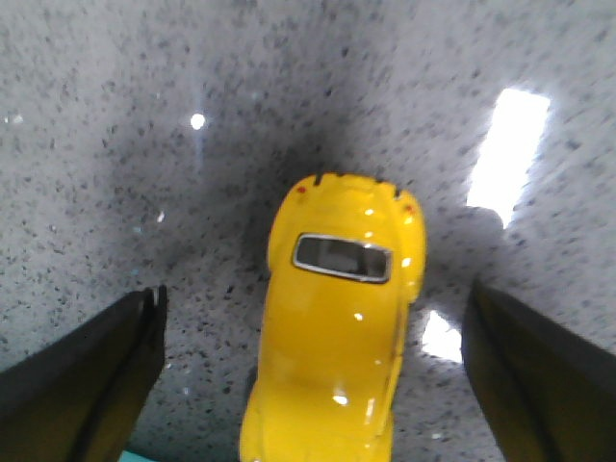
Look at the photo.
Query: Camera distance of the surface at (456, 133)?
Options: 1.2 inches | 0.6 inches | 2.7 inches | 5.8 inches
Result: 5.8 inches
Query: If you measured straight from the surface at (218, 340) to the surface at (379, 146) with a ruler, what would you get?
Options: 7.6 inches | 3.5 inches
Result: 3.5 inches
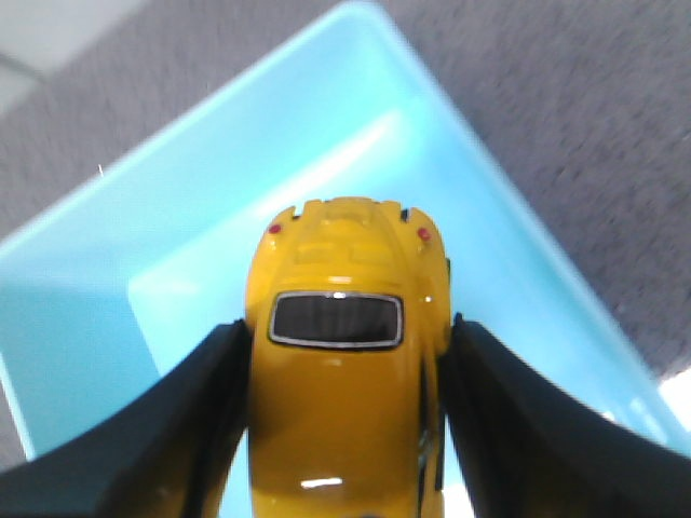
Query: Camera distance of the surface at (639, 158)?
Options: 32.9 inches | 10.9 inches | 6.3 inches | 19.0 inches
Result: 10.9 inches
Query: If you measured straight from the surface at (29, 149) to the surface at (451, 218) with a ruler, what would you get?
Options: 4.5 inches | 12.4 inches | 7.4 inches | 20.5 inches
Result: 12.4 inches
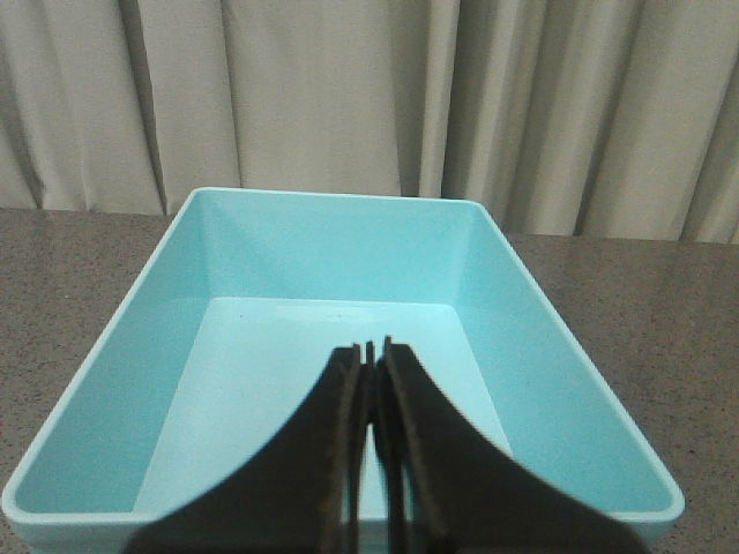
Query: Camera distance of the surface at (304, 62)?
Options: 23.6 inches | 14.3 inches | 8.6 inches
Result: 23.6 inches
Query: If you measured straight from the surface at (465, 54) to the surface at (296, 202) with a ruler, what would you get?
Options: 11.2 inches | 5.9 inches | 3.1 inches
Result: 11.2 inches
